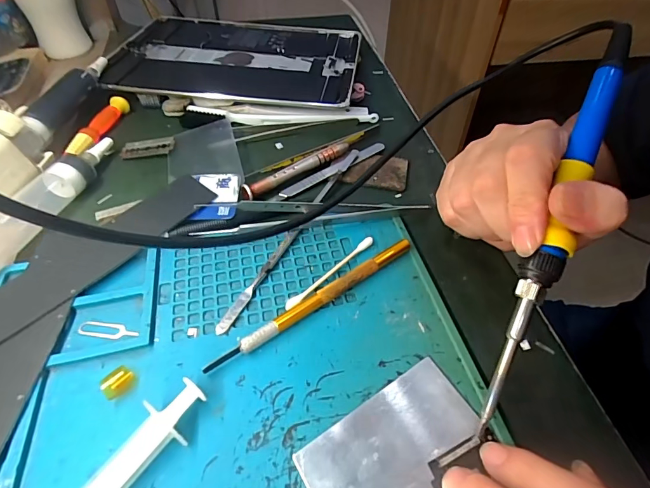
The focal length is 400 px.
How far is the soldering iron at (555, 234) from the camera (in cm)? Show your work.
Edges: (632, 34), (479, 440)
True size across the view ≈ 20.9 cm
Size in the image = √((632 - 479)² + (440 - 34)²) = 434 px
Distance = focal length × true size / size in the image = 400 × 20.9 / 434 = 19.3 cm
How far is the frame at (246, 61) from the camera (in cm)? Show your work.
Edges: (107, 56), (355, 76)
True size across the view ≈ 26.3 cm
Size in the image = √((355 - 107)² + (76 - 56)²) = 249 px
Distance = focal length × true size / size in the image = 400 × 26.3 / 249 = 42.2 cm
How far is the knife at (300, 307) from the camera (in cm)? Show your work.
Edges: (203, 372), (409, 241)
True size across the view ≈ 13.8 cm
Size in the image = √((409 - 203)² + (372 - 241)²) = 244 px
Distance = focal length × true size / size in the image = 400 × 13.8 / 244 = 22.6 cm
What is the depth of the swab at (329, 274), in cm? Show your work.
Edges: (284, 308), (373, 238)
True size across the view ≈ 6.9 cm
Size in the image = √((373 - 284)² + (308 - 238)²) = 113 px
Distance = focal length × true size / size in the image = 400 × 6.9 / 113 = 24.4 cm
